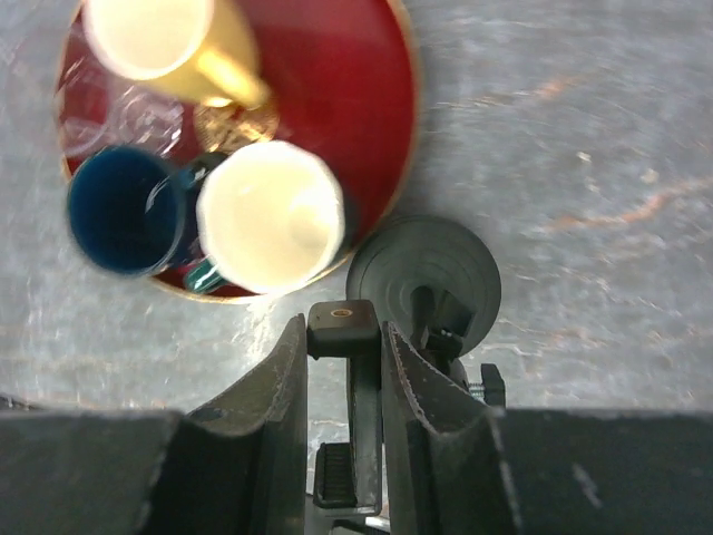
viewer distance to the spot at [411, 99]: 31.4 cm
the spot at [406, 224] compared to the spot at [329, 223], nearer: The spot at [329, 223]
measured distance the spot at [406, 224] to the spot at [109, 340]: 29.4 cm
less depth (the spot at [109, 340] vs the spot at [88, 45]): The spot at [88, 45]
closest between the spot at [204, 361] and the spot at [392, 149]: The spot at [392, 149]
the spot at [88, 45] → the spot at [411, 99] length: 25.9 cm
